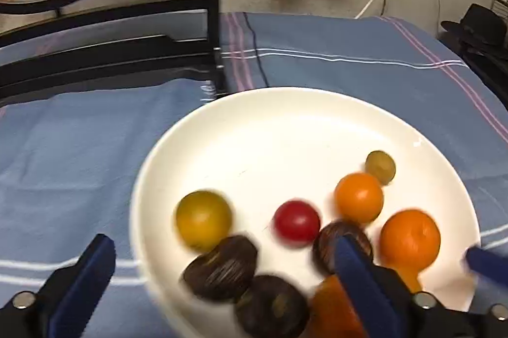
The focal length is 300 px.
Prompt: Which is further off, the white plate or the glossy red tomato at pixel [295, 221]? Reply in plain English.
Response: Probably the white plate.

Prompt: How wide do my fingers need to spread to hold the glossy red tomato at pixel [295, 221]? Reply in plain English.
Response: I'd estimate 3.0 cm.

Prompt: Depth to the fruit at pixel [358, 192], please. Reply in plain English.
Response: The fruit at pixel [358, 192] sits about 18.8 cm away.

